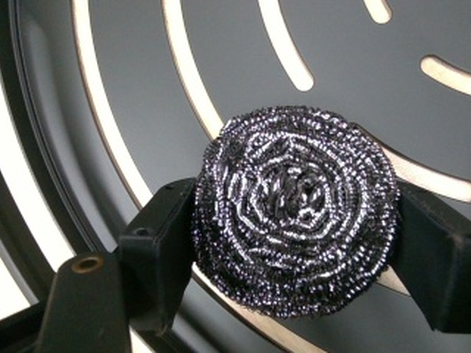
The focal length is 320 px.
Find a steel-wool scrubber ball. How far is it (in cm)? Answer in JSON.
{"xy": [299, 194], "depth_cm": 6.9}
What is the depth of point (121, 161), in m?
0.132
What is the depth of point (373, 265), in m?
0.071
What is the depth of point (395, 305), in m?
0.120
